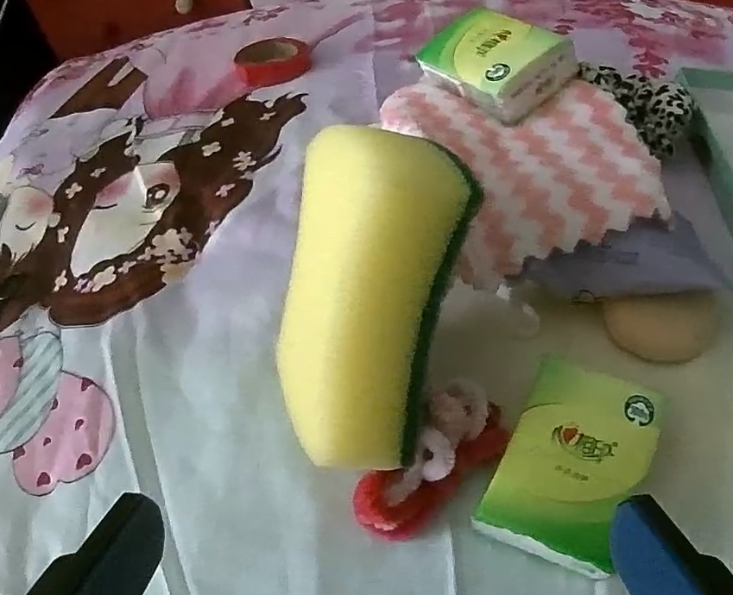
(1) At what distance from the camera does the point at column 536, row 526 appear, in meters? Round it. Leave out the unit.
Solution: 0.14
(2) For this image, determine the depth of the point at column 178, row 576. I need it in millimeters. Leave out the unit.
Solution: 166
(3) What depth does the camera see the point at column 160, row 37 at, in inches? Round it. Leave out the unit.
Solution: 19
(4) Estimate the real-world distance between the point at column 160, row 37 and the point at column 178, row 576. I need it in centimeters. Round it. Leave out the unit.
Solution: 51
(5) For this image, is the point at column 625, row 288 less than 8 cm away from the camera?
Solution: no
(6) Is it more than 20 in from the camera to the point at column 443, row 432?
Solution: no
